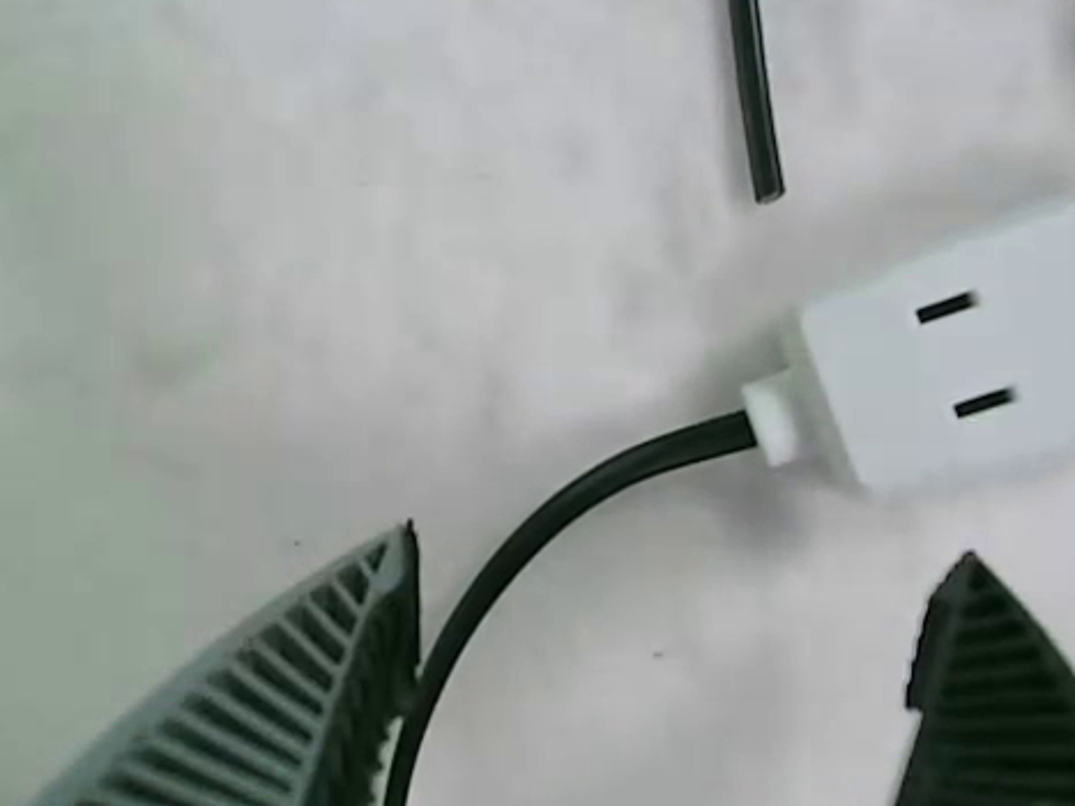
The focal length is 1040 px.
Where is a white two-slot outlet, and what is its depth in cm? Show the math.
Location: (1048, 335)
Endpoints: (966, 241), (1047, 456)
Size in pixels = √((1047 − 966)² + (456 − 241)²) = 230 px
Actual size ≈ 2.7 cm
Depth = focal length × actual size / size in pixels = 1040 × 2.7 / 230 = 12.2 cm
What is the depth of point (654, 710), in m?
0.146
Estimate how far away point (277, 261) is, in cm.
16.2
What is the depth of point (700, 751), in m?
0.144
